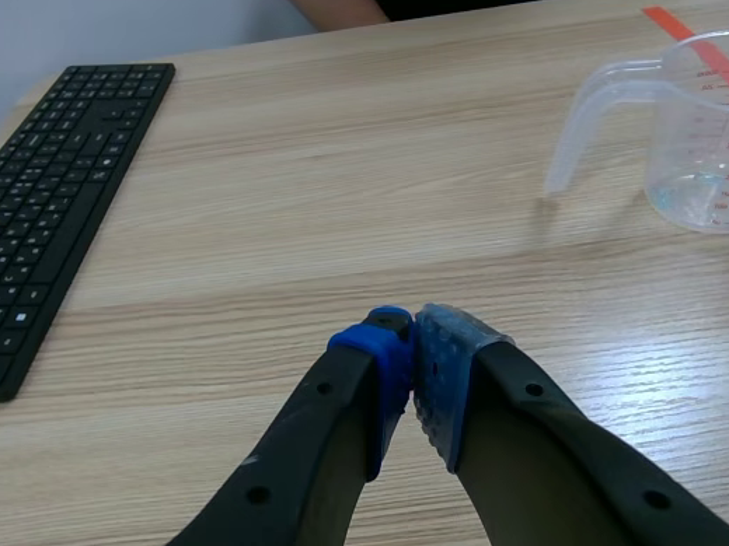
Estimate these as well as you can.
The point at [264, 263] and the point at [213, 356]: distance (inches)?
2.9 in

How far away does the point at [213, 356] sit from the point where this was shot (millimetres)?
300 mm

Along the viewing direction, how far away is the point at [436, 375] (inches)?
3.9 in

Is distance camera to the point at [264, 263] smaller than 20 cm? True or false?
false

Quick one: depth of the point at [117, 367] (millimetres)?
302 mm

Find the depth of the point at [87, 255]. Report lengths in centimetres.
37.7 cm

